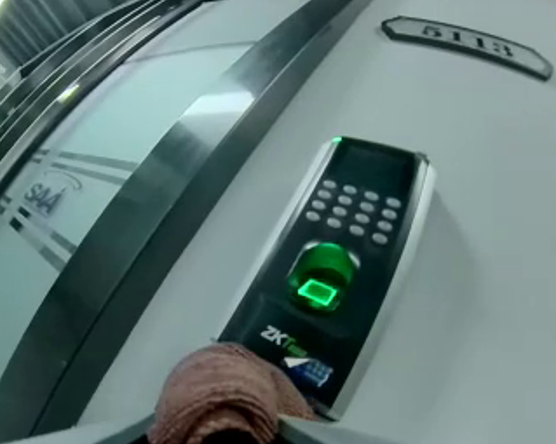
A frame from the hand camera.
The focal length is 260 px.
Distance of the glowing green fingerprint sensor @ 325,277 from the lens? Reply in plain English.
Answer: From the viewpoint of this photo, the glowing green fingerprint sensor @ 325,277 is 14 centimeters away.
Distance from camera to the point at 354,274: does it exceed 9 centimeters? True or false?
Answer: true
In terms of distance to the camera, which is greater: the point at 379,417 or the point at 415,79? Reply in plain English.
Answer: As for the point at 379,417 and the point at 415,79, the farther away is the point at 415,79.
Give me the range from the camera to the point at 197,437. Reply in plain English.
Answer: The distance between the lens and the point at 197,437 is 6 centimeters.
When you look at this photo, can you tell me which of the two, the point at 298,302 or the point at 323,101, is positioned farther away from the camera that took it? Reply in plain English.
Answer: Of the pair the point at 298,302 and the point at 323,101, the one farther out is the point at 323,101.
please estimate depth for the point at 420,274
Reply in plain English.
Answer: The estimated depth of the point at 420,274 from the camera is 17 centimeters.
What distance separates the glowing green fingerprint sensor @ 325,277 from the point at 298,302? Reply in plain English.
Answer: The distance of the glowing green fingerprint sensor @ 325,277 from the point at 298,302 is about 2 centimeters.
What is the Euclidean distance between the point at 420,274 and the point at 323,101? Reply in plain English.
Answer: The estimated distance from the point at 323,101 to the point at 420,274 is 22 centimeters.
